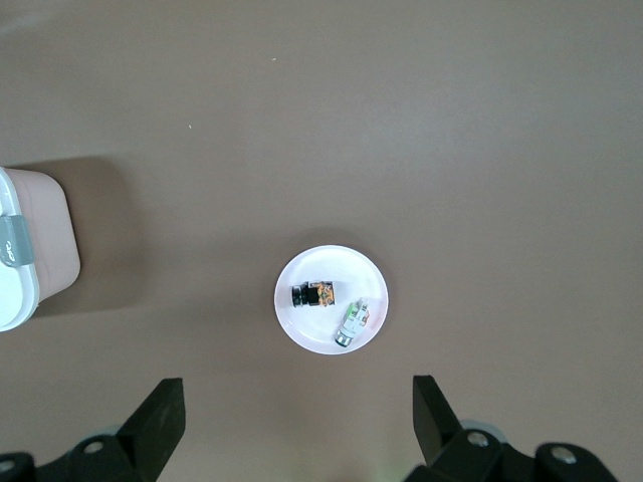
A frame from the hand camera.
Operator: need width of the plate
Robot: About 185 mm.
